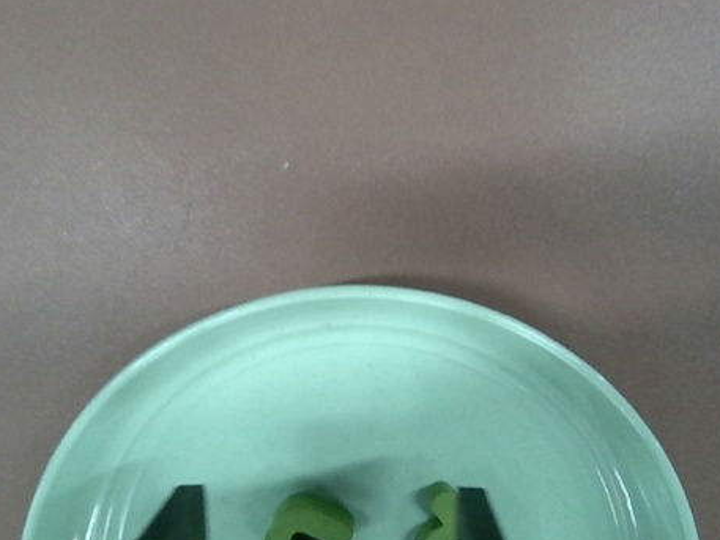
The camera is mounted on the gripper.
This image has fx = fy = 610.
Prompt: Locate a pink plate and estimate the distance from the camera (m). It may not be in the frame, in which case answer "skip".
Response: skip

